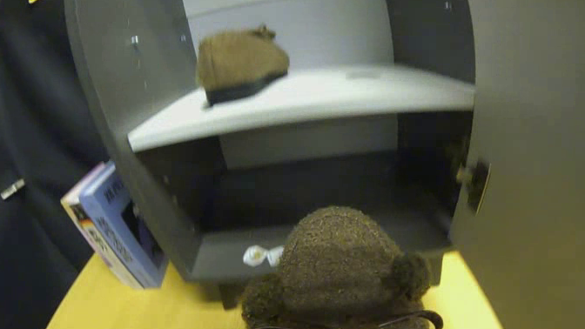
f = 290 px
1. Is the gap between the camera and the grey shoe cabinet at (x=136, y=83) smaller than 40 cm? (yes/no)
Yes.
2. Could you estimate how far the point at (x=438, y=14) is from the camera? A rough figure will do.
26 cm.
3. What margin of depth does the point at (x=374, y=146) have over the point at (x=143, y=115)? A rough figure will do.
27 cm.
